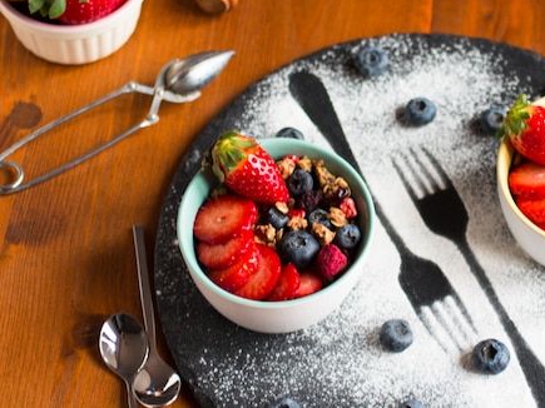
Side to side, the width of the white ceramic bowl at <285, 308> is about 9.7 cm.
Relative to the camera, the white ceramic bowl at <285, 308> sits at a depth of 70.1 cm.
